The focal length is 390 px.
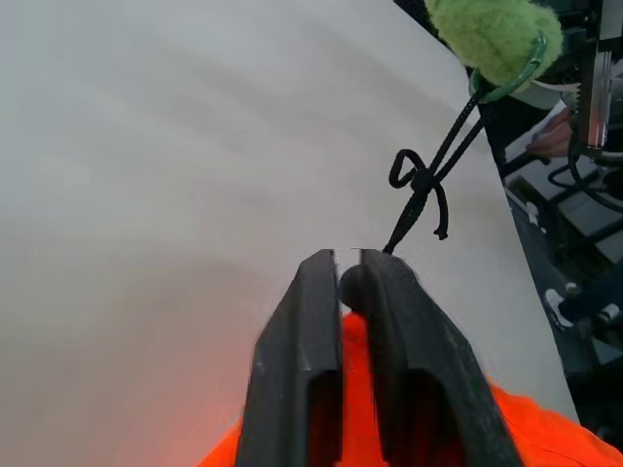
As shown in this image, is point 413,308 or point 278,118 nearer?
point 413,308

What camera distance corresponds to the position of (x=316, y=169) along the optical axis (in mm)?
210

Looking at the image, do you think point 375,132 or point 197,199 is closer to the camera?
point 197,199

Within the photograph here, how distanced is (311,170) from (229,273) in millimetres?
88

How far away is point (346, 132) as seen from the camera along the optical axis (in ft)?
0.829

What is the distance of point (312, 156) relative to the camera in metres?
0.215

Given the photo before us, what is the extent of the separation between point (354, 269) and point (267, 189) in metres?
0.096

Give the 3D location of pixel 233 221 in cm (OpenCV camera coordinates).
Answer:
(-3.1, -0.5, 15.5)

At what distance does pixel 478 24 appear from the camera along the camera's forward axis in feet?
0.349

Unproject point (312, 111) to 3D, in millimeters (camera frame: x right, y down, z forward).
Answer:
(1, -78, 243)

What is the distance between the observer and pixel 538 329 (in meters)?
0.268

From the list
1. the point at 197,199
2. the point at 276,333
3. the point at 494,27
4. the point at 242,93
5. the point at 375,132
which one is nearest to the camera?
the point at 276,333

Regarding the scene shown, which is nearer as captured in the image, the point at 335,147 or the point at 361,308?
the point at 361,308

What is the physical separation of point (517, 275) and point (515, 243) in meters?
0.044

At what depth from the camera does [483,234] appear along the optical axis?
29.4 centimetres

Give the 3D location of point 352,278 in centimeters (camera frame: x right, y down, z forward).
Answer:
(1.0, 1.0, 9.1)

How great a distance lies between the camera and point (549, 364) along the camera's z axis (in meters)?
0.251

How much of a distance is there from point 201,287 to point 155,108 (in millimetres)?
86

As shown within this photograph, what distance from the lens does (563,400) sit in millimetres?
239

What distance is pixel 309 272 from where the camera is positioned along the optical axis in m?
0.081

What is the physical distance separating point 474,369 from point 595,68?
167 millimetres

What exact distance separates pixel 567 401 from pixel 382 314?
0.245 m

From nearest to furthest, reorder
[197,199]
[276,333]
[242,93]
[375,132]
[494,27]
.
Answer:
1. [276,333]
2. [494,27]
3. [197,199]
4. [242,93]
5. [375,132]
